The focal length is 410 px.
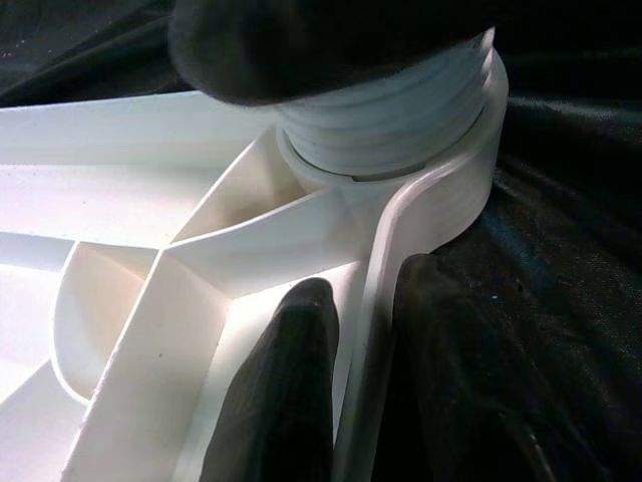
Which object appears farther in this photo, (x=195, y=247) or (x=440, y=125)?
(x=195, y=247)

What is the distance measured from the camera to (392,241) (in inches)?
3.52

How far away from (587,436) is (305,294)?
5.9 centimetres

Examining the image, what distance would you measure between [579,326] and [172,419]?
96 millimetres

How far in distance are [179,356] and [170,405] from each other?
0.012m

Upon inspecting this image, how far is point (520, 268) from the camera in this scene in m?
0.094

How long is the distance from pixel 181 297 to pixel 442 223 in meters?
0.070

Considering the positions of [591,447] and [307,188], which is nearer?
[591,447]

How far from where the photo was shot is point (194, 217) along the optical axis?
10.9 cm

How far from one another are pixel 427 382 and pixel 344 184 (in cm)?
4.4

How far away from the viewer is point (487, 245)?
9.9 cm

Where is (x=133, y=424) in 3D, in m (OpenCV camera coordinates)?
(-0.043, 0.041, 0.093)

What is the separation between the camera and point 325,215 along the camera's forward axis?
3.61 inches

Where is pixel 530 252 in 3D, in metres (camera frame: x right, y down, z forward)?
(0.048, 0.003, 0.095)

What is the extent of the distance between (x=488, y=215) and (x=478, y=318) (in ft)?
0.128

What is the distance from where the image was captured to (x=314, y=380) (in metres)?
0.064

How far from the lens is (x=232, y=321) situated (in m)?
0.132

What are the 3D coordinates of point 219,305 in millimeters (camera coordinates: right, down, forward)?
(-33, 20, 129)

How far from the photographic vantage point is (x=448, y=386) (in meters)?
0.059

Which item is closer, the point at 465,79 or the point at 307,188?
the point at 465,79

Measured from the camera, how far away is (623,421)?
0.074m
